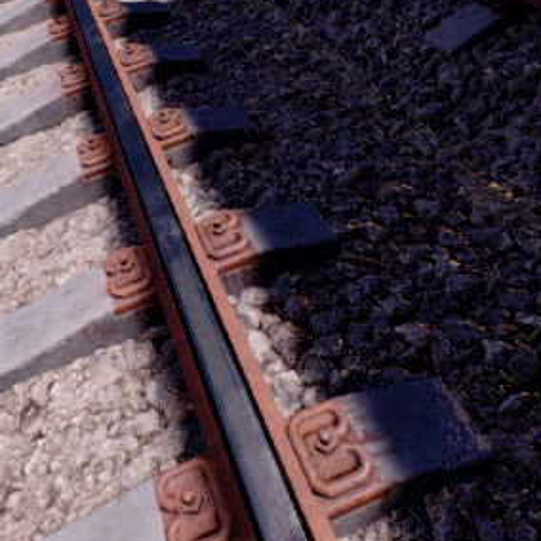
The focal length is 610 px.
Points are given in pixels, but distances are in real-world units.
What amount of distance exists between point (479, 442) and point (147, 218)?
1020 mm

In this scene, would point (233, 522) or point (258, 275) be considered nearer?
point (233, 522)

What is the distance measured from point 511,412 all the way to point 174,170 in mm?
1485

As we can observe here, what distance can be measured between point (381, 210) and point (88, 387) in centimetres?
111

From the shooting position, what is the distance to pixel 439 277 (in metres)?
1.86

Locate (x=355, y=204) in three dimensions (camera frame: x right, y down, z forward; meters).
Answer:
(0.29, -0.24, 2.14)

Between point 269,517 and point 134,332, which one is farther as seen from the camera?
point 134,332

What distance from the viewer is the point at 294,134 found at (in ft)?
8.21

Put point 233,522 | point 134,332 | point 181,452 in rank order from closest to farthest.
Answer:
1. point 233,522
2. point 181,452
3. point 134,332

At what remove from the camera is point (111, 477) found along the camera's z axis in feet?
5.08

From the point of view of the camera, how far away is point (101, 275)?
1859 millimetres

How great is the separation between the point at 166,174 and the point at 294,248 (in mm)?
595

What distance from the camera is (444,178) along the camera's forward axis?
2240mm

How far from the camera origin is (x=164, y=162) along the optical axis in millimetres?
2209

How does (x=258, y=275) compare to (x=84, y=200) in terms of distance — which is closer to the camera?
(x=258, y=275)

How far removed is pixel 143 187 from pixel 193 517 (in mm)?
958

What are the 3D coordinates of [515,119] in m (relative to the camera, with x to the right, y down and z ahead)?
(0.92, -0.59, 2.34)

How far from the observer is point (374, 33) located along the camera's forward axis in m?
3.04

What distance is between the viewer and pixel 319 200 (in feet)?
7.08

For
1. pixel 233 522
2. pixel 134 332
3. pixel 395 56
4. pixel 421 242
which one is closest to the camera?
pixel 233 522

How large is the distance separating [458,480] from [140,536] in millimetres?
680

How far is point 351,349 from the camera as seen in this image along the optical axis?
169 cm

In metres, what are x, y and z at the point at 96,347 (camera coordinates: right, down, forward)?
(-0.53, 0.22, 1.82)
